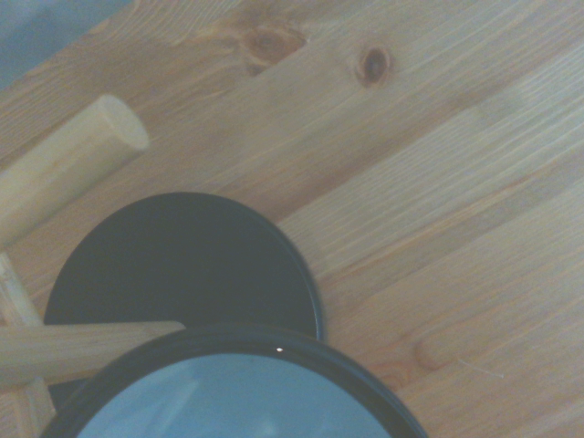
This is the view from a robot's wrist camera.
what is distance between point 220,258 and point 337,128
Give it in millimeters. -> 94 millimeters
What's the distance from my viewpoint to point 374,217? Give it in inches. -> 11.3 inches
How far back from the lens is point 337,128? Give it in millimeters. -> 299 millimeters
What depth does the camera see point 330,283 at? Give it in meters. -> 0.288 meters
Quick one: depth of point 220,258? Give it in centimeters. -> 28.3 centimeters
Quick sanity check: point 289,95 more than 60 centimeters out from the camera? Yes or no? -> no
